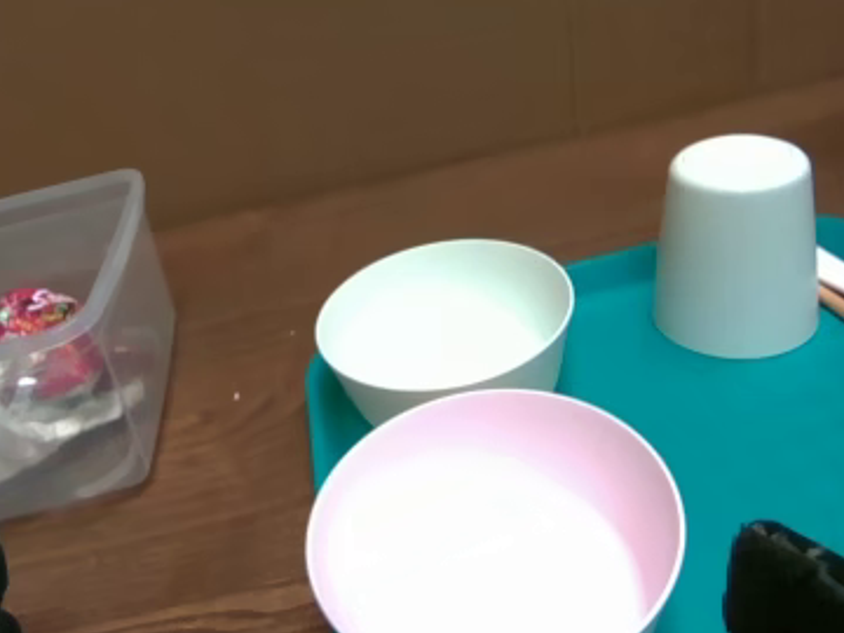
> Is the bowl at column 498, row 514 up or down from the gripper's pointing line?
down
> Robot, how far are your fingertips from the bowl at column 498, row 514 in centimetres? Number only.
20.3
